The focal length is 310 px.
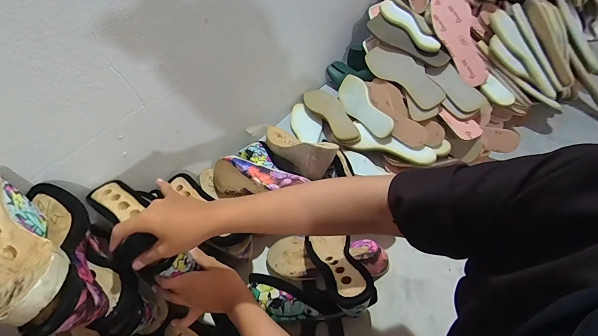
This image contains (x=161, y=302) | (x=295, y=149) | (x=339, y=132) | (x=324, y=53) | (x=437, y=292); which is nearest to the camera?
(x=161, y=302)

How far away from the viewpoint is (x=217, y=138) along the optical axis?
0.73m

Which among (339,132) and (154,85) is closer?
(154,85)

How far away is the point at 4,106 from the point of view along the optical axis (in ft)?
1.27

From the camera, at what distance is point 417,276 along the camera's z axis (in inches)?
23.18

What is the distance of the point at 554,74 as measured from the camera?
0.71 meters

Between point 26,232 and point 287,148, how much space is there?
46.1 centimetres

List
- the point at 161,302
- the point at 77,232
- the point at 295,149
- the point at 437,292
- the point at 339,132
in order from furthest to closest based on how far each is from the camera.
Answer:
1. the point at 339,132
2. the point at 295,149
3. the point at 437,292
4. the point at 161,302
5. the point at 77,232

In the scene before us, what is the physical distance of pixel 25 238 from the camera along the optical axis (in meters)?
0.36

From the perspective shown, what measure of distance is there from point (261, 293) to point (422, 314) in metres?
0.29

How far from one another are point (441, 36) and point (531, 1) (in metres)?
0.25

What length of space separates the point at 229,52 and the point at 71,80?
0.28 m

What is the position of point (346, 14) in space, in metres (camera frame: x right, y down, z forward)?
(0.135, -0.434, 0.881)

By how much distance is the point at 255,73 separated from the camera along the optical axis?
0.71 meters

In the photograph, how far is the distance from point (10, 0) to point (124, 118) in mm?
206

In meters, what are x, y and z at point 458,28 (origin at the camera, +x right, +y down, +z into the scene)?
(0.359, -0.314, 0.700)

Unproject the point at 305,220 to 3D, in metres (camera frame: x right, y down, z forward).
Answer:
(0.007, 0.061, 0.365)

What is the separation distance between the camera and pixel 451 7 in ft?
2.29

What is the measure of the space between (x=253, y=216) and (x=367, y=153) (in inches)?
17.16

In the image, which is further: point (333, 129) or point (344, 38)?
point (344, 38)

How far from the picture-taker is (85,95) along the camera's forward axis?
1.492 feet

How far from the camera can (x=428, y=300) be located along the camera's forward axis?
0.56m

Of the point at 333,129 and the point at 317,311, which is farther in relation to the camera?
the point at 333,129
